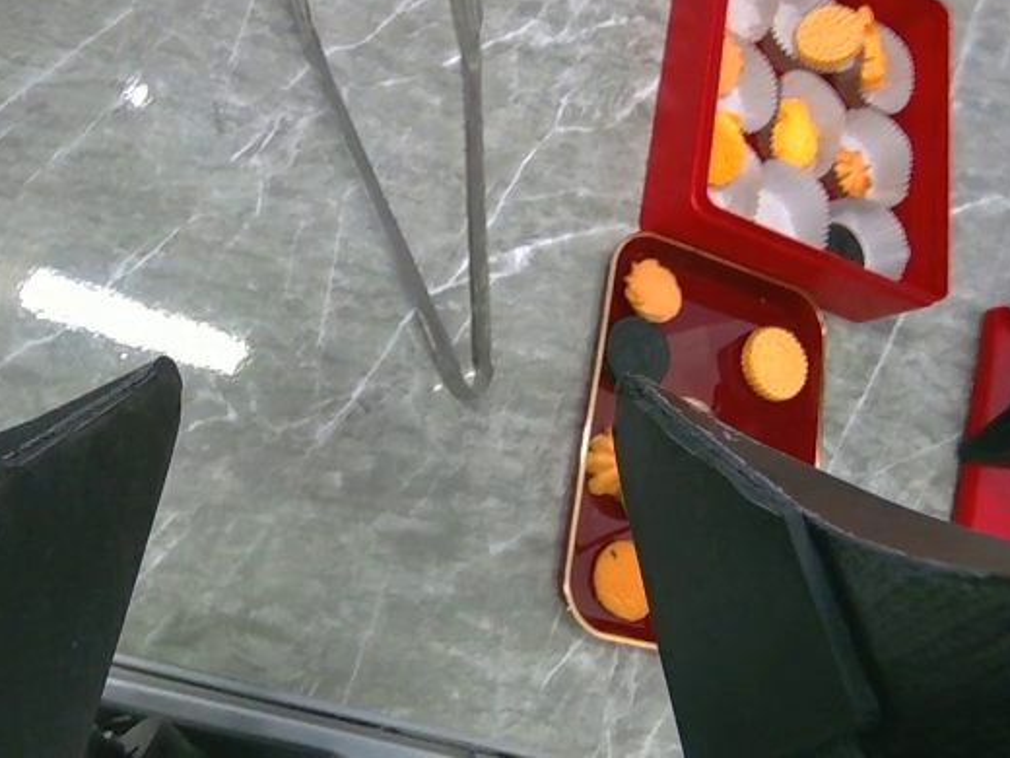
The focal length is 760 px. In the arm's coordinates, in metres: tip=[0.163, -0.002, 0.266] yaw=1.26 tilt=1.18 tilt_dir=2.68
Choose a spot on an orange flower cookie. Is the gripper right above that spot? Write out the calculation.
Orange flower cookie: at (614, 578)
Spot straight below the gripper: (236, 458)
Gap right in the picture ≈ 0.211 m
Gap up in the picture ≈ -0.059 m
Picture right, in the arm's axes = (cos(yaw), sin(yaw)) = (cos(1.26), sin(1.26)) = (0.306, 0.952)
Picture up, in the arm's axes = (-sin(yaw), cos(yaw)) = (-0.952, 0.306)
Move = gap right × picture right + gap up × picture up = 0.211 × (0.306, 0.952) + (-0.059) × (-0.952, 0.306) = (0.121, 0.183) m
New position = tip + move = (0.163, -0.002) + (0.121, 0.183) = (0.284, 0.181) m
Distance to move = √(0.121² + 0.183²) = 0.219 m
Lined up (within 0.02 m)? 0.219 ≥ 0.02, so no
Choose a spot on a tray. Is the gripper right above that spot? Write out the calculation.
Tray: at (727, 300)
Spot straight below the gripper: (236, 458)
Gap right in the picture ≈ 0.309 m
Gap up in the picture ≈ 0.113 m
Picture right, in the arm's axes = (cos(yaw), sin(yaw)) = (cos(1.26), sin(1.26)) = (0.306, 0.952)
Picture up, in the arm's axes = (-sin(yaw), cos(yaw)) = (-0.952, 0.306)
Move = gap right × picture right + gap up × picture up = 0.309 × (0.306, 0.952) + 0.113 × (-0.952, 0.306) = (-0.013, 0.329) m
New position = tip + move = (0.163, -0.002) + (-0.013, 0.329) = (0.150, 0.327) m
Distance to move = √((-0.013)² + 0.329²) = 0.329 m
Lined up (within 0.02 m)? 0.329 ≥ 0.02, so no
